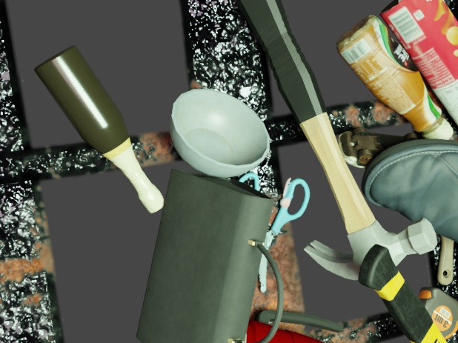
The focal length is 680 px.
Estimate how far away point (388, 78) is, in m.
0.74
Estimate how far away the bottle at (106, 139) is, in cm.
67.9
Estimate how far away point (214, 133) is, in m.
0.68
